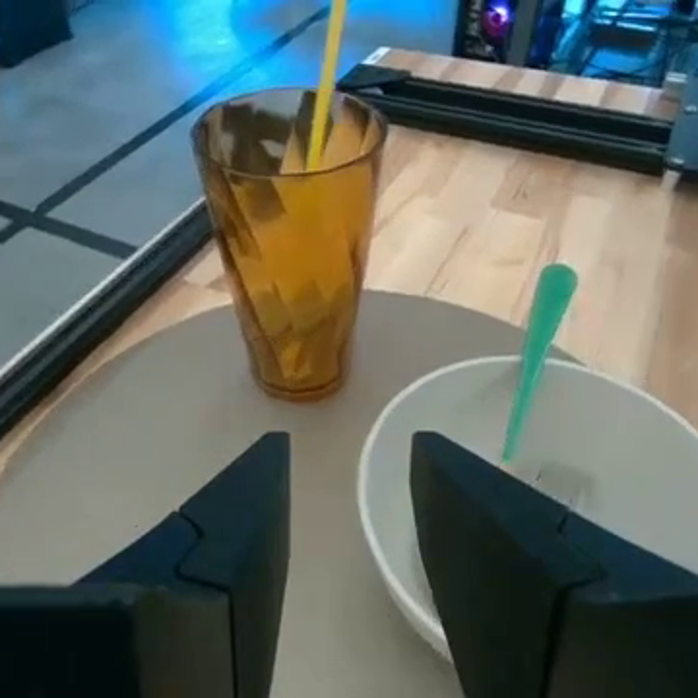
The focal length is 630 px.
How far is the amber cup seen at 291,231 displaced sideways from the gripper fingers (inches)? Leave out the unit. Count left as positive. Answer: +0.5
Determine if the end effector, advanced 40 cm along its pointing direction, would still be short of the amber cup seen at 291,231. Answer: No
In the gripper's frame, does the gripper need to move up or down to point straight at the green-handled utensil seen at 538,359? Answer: down
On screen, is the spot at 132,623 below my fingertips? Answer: Yes
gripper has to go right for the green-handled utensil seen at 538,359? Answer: Yes
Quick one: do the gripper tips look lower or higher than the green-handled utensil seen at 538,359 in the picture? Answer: Lower
